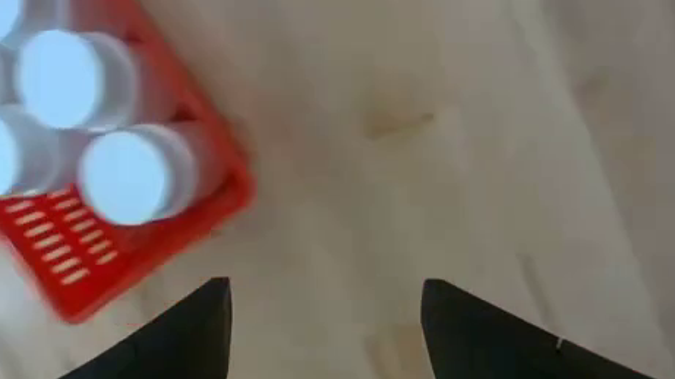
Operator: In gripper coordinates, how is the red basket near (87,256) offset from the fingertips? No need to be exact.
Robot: It's 11 centimeters left, 4 centimeters down and 11 centimeters forward in the gripper's frame.
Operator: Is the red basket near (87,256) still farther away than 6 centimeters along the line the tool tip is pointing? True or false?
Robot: true
